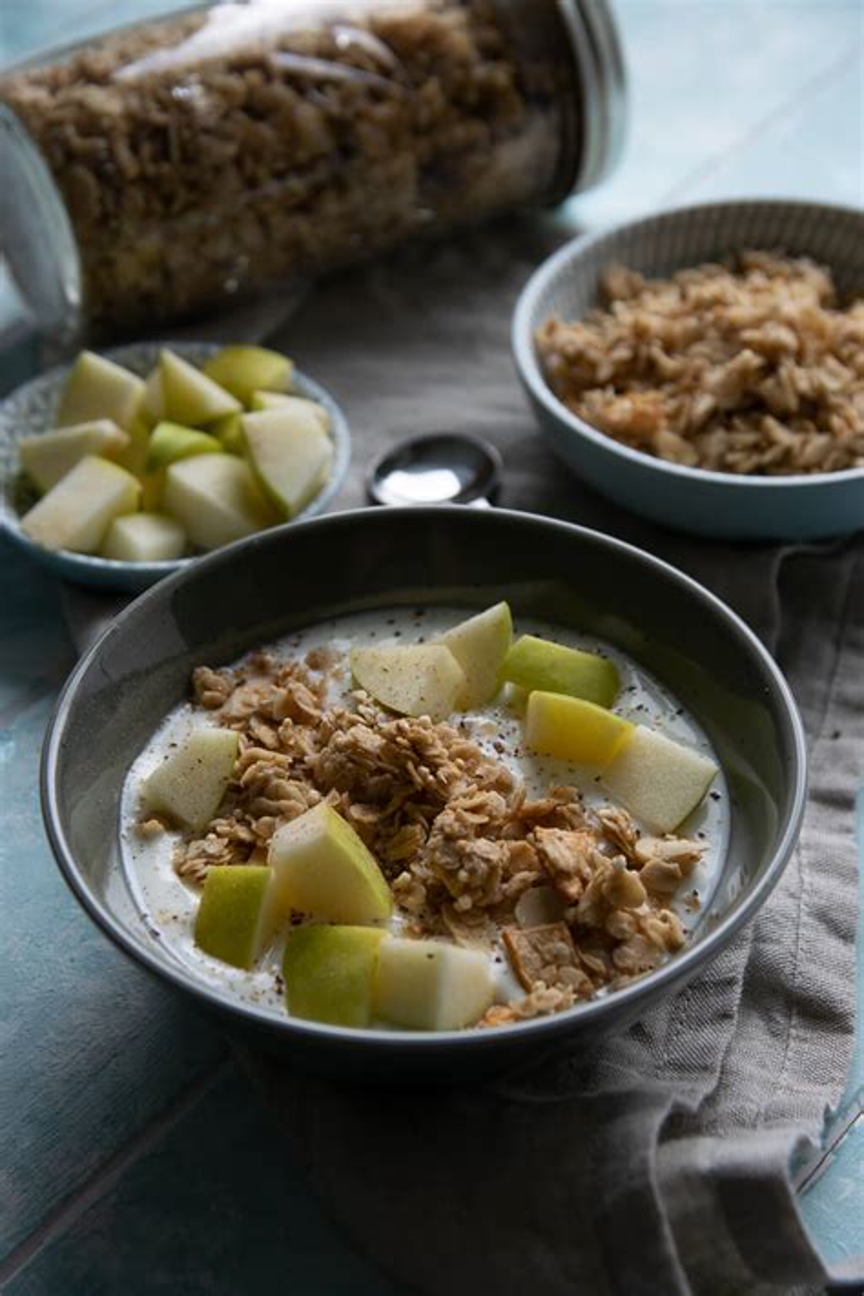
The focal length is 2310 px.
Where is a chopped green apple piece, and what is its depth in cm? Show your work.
Position in the image: (327, 870)
Edge pixels: (279, 828), (385, 921)
Size in the image = sqrt((385 - 279)^2 + (921 - 828)^2) = 141 px
Real size ≈ 2.8 cm
Distance from the camera = focal length * real size / size in the image = 2310 * 2.8 / 141 = 45.9 cm
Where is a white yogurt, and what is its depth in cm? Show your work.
Position in the image: (482, 728)
Edge pixels: (126, 853), (695, 722)
Size in the image = sqrt((695 - 126)^2 + (853 - 722)^2) = 584 px
Real size ≈ 12.7 cm
Distance from the camera = focal length * real size / size in the image = 2310 * 12.7 / 584 = 50.2 cm
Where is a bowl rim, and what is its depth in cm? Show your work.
Position in the image: (451, 1036)
Edge pixels: (46, 817), (806, 790)
Size in the image = sqrt((806 - 46)^2 + (817 - 790)^2) = 760 px
Real size ≈ 14.5 cm
Distance from the camera = focal length * real size / size in the image = 2310 * 14.5 / 760 = 44.1 cm
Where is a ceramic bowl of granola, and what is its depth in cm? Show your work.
Position in the image: (425, 786)
Edge pixels: (42, 792), (802, 781)
Size in the image = sqrt((802 - 42)^2 + (792 - 781)^2) = 760 px
Real size ≈ 16.2 cm
Distance from the camera = focal length * real size / size in the image = 2310 * 16.2 / 760 = 49.2 cm
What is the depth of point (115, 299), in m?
0.665
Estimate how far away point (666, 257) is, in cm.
67.0
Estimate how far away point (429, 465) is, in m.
0.627
